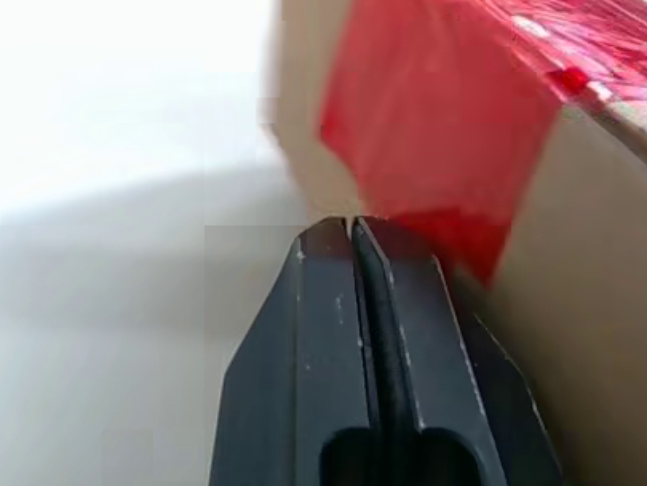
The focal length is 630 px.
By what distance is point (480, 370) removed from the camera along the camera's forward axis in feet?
0.21

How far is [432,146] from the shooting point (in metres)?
0.09

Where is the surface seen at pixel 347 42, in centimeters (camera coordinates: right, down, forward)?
(0.4, -3.5, 10.6)

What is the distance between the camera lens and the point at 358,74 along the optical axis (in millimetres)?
104

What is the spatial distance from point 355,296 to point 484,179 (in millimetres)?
22

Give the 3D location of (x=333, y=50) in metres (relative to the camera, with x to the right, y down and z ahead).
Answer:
(0.002, -0.035, 0.112)

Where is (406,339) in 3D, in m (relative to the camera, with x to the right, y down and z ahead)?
(0.008, 0.010, 0.065)

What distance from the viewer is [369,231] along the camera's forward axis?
3.30 inches

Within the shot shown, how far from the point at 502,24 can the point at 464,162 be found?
0.02 m

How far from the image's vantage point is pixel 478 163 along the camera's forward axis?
0.08 m

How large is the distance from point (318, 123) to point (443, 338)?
0.07 m

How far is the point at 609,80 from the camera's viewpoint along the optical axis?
72 mm

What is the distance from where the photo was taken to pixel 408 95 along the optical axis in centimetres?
9.2

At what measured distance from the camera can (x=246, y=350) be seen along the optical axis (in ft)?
0.23

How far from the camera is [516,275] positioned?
0.246ft
